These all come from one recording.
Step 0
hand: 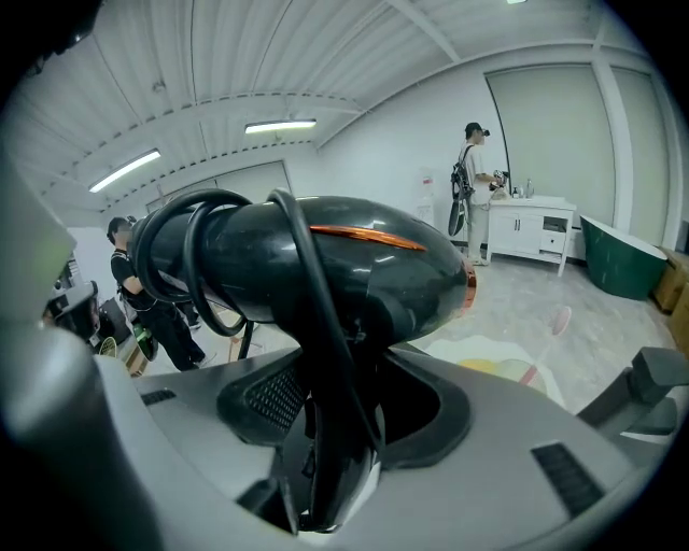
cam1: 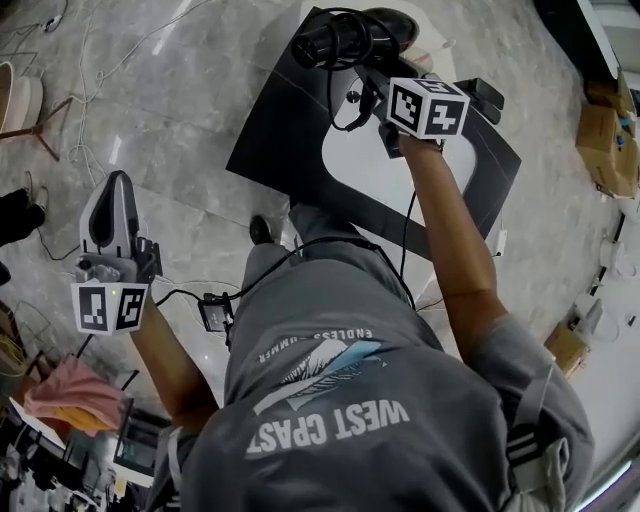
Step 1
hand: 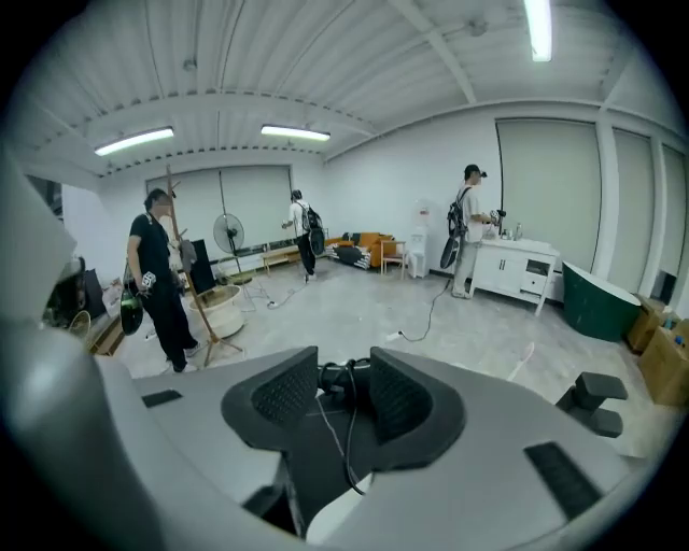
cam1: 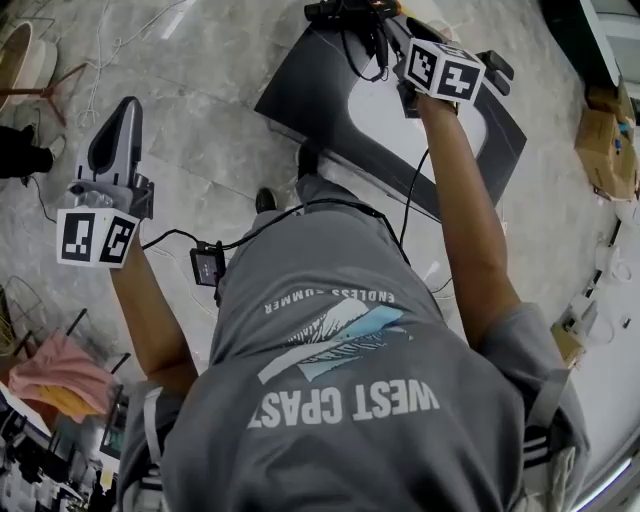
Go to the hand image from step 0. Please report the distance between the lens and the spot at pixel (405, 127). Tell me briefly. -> Maybe 6.8 ft.
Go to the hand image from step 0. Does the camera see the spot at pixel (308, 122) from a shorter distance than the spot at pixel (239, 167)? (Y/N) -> Y
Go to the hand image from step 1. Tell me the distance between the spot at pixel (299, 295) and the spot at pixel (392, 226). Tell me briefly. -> Best guess: 7.2 ft.
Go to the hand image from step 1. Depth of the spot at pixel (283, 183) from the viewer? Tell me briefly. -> Estimated at 12.3 ft.
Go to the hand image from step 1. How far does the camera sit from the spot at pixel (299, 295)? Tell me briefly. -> Estimated at 7.9 ft.
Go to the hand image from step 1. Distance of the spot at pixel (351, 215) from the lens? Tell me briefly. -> 12.9 ft or so.
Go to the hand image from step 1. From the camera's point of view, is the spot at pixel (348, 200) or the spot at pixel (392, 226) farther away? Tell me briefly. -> Farther: the spot at pixel (348, 200)
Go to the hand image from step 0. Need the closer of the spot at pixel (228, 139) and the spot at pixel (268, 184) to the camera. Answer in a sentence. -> The spot at pixel (228, 139) is nearer.
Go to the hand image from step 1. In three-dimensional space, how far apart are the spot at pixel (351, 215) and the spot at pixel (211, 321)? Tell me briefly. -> Looks like 11.6 ft.
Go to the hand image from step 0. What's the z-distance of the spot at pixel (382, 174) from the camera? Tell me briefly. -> Estimated at 9.4 ft.
